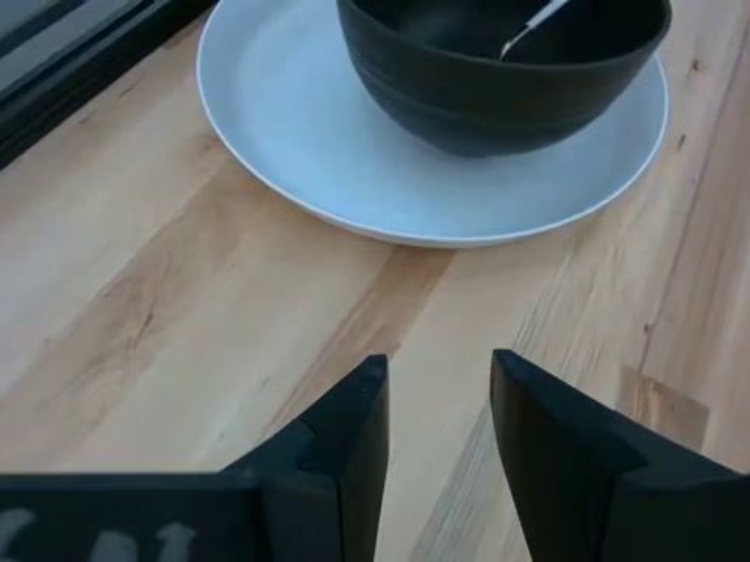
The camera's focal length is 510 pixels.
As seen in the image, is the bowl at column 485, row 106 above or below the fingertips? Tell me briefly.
The bowl at column 485, row 106 appears above the fingertips in the image.
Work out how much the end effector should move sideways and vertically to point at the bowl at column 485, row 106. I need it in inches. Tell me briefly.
Just 1.0 in to the right and 2.1 in up.
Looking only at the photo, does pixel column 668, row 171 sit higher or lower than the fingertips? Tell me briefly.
Pixel column 668, row 171 is higher in the photo.
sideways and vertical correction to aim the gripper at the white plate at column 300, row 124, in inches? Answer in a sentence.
Go 2.3 in to the left and 1.8 in up.
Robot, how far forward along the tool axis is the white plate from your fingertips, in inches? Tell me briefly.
7.5 in along the approach axis.
